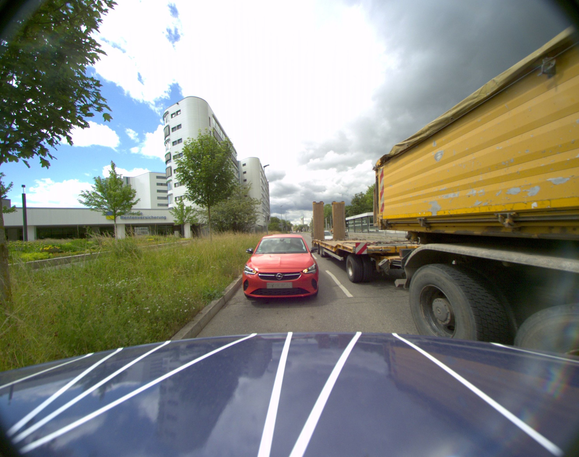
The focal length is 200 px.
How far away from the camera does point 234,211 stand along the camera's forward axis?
1914 centimetres

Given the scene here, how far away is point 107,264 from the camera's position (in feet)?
18.7

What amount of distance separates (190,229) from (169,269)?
36.7 meters

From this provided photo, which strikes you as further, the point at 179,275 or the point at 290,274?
the point at 179,275

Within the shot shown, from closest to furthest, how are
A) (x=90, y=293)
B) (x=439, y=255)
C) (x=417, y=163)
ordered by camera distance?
(x=417, y=163)
(x=439, y=255)
(x=90, y=293)

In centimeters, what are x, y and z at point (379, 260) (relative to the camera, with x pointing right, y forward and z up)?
(235, 538, -79)

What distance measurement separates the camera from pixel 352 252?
5.37 m

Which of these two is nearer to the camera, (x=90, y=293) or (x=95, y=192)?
(x=90, y=293)

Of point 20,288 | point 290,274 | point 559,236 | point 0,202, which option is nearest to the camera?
point 559,236

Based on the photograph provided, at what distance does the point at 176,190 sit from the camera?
47.7 meters

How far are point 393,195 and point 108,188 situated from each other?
1984 centimetres

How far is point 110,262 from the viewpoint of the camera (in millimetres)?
6167

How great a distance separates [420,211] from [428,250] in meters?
0.75

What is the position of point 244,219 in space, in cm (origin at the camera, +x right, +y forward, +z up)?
(-441, 1951, 104)

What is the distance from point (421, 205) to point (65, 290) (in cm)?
638

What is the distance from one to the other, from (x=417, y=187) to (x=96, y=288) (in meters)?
6.47

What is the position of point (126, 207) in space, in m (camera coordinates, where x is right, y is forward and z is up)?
(-12.79, 15.88, 1.81)

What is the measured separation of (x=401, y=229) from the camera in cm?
282

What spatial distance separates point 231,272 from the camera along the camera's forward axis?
21.7 ft

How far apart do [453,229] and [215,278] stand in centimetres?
513

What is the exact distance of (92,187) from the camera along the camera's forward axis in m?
15.3

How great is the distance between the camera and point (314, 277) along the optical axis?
4.27 metres

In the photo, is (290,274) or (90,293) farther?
(90,293)
